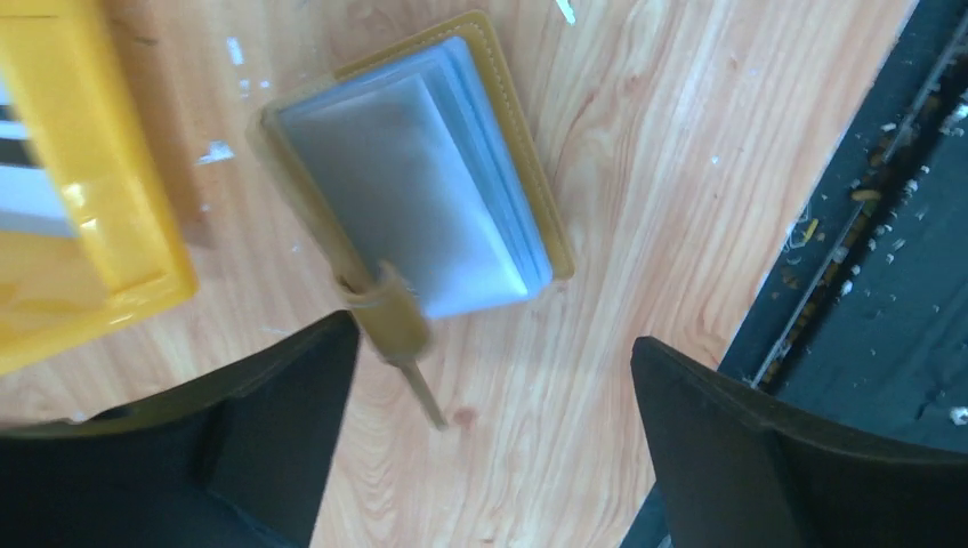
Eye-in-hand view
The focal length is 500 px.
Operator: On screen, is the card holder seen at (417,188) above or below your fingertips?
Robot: above
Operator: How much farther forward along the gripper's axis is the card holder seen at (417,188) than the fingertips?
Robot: 1.2 inches
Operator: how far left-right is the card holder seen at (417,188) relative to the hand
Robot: 0.9 inches left
